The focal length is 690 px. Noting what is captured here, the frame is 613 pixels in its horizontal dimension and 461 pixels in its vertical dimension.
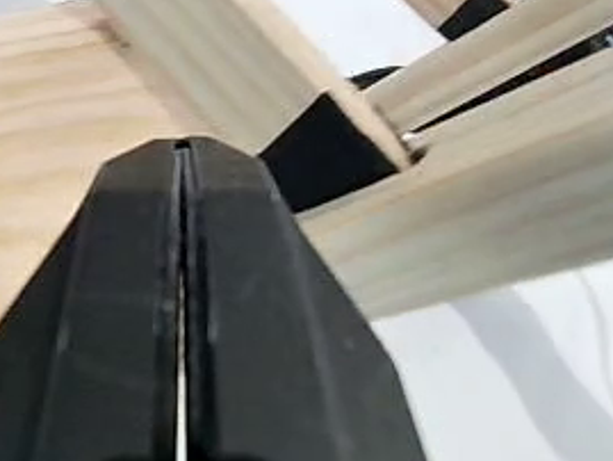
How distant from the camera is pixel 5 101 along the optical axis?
0.22m

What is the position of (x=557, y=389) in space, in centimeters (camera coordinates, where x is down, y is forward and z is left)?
(8.0, 40.4, -12.7)

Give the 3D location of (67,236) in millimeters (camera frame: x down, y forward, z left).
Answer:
(1, 71, 25)

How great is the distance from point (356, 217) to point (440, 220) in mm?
13

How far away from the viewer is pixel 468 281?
0.394 feet

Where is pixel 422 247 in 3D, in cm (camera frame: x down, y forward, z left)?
(0.2, 11.9, -1.8)

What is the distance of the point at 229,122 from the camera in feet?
0.40

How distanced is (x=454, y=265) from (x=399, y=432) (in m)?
0.06

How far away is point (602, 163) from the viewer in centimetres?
10.3

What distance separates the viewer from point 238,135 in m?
0.12

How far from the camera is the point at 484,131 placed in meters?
0.12

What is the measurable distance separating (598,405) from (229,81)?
1.210ft

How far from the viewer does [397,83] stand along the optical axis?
0.655 feet

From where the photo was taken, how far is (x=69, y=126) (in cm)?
23.4

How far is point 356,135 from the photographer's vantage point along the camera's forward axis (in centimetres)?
11.5

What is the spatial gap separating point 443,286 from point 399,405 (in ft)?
0.20
